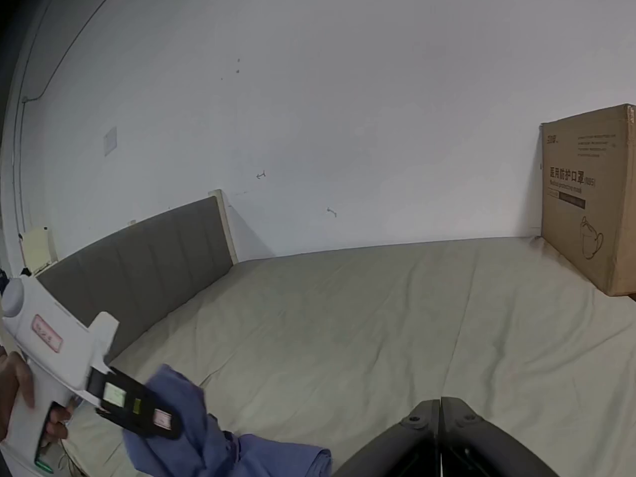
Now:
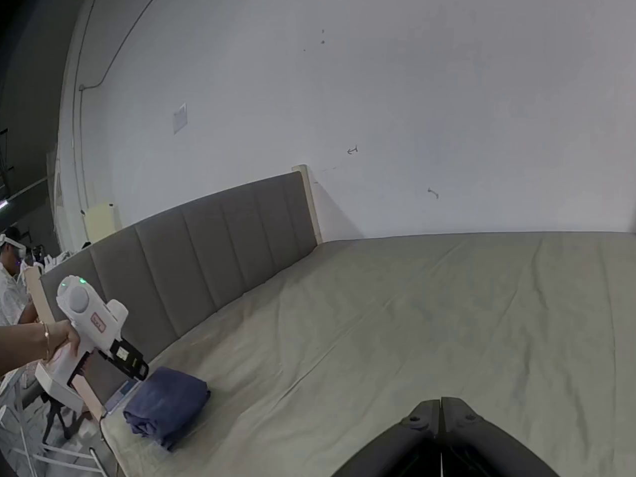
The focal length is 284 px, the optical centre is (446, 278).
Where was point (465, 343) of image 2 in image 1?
[335, 340]
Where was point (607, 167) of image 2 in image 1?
[489, 179]
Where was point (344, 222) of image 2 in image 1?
[256, 243]
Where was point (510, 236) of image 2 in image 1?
[400, 248]
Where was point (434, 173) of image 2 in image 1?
[331, 194]
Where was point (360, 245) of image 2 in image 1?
[269, 263]
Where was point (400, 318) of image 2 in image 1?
[289, 324]
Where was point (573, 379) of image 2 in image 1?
[414, 363]
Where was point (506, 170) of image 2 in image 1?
[395, 188]
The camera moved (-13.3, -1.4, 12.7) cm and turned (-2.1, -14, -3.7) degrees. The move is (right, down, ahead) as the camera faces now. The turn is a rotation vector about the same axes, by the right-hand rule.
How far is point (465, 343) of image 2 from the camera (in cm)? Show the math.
Same point in image 1: (335, 340)
Lens distortion: too large to triangulate
Depth by eye: about 49.1 cm
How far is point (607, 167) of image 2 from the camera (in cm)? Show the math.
Same point in image 1: (489, 179)
Lens distortion: too large to triangulate
Depth by eye: about 91.8 cm
